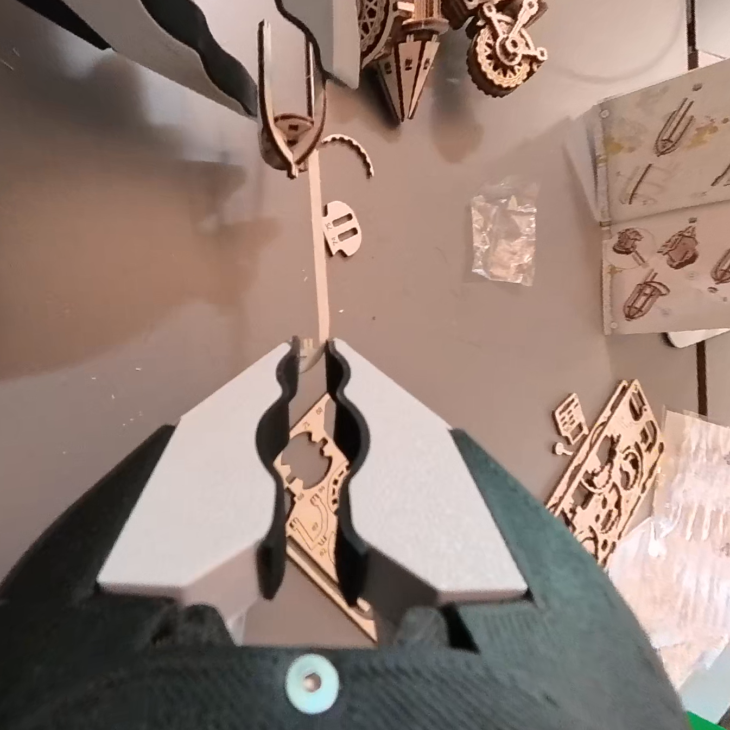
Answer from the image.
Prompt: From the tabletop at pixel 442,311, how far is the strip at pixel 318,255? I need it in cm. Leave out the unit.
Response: 13.1

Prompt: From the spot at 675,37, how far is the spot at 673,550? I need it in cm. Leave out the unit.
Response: 45.8

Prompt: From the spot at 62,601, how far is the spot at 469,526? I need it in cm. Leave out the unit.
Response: 6.3

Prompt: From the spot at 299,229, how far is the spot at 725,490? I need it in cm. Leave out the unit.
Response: 54.6

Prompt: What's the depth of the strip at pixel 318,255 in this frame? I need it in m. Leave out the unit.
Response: 0.156

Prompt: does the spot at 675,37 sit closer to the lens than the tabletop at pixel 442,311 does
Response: No

